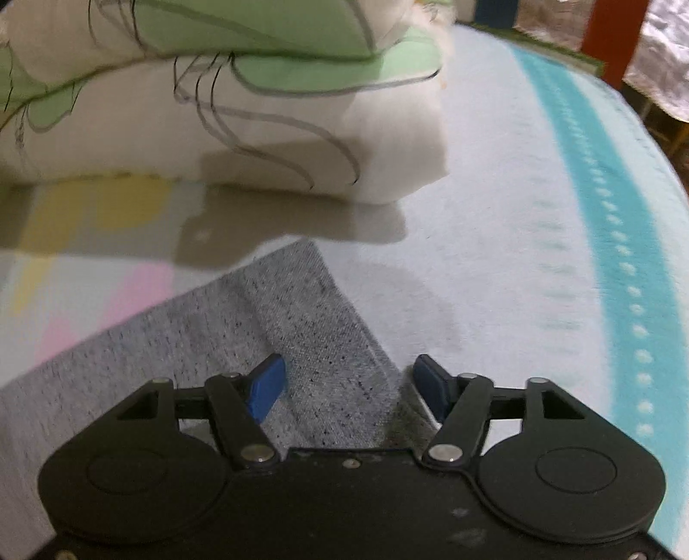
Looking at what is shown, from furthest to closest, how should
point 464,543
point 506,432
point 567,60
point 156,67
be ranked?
point 567,60 → point 156,67 → point 506,432 → point 464,543

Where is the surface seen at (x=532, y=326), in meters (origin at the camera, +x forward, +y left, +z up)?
(0.168, -0.105, -0.021)

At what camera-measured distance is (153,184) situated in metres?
0.24

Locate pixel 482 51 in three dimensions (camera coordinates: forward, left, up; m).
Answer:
(0.358, -0.193, 0.364)

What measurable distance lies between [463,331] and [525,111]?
0.28m

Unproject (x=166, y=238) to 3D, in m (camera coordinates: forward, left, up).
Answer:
(0.207, 0.140, 0.040)

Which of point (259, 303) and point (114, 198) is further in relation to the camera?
point (114, 198)

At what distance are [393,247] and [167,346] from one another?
152mm

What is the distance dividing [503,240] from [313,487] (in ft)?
0.64

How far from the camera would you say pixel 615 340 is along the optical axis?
0.523ft

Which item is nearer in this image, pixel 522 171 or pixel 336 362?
pixel 336 362

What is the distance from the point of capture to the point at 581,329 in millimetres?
165

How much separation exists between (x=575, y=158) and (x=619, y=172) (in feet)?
0.21

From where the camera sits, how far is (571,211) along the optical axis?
211 mm

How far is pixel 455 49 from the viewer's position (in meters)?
0.35

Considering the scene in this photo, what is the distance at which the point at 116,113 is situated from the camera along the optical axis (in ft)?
0.58

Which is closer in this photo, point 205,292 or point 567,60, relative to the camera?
point 205,292

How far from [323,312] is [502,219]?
0.458 ft

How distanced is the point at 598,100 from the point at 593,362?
0.45 meters

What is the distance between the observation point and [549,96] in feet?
1.00

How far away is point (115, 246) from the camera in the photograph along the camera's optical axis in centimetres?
20.7

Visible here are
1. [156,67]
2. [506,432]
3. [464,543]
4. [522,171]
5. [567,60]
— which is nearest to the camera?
[464,543]

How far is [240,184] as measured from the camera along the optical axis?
217 millimetres
